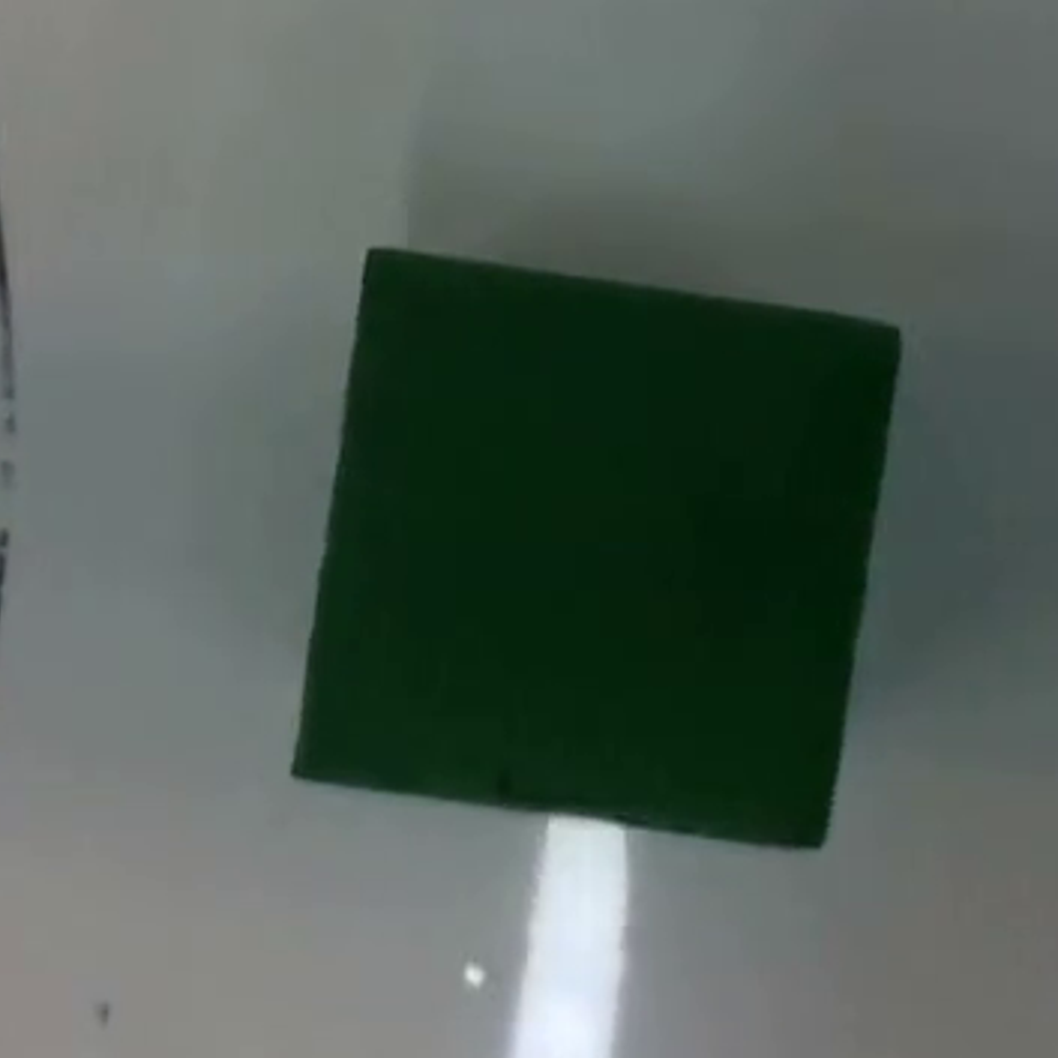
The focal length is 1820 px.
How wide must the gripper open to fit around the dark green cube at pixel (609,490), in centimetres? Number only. 4.9
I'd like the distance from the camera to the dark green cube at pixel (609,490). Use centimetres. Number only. 16.6
